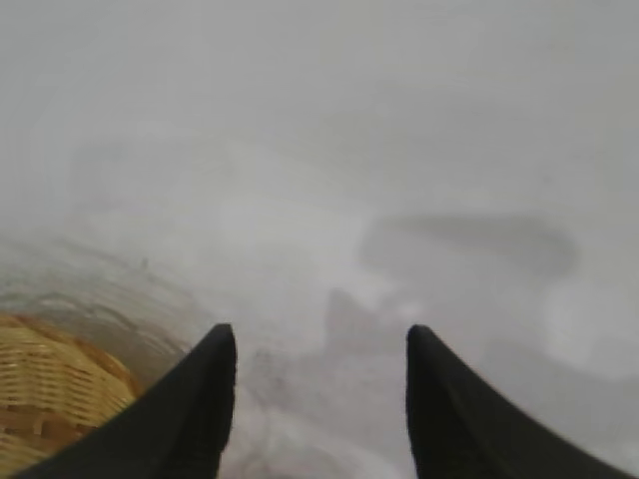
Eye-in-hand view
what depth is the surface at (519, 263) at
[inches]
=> It's 8.1 in away.
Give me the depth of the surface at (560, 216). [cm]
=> Looks like 20.4 cm.
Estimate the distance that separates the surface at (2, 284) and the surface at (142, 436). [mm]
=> I get 247 mm.
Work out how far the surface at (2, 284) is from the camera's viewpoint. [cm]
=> It's about 27.6 cm away.
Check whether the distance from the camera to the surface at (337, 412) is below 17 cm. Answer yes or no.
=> No.
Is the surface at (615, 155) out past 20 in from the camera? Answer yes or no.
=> No.
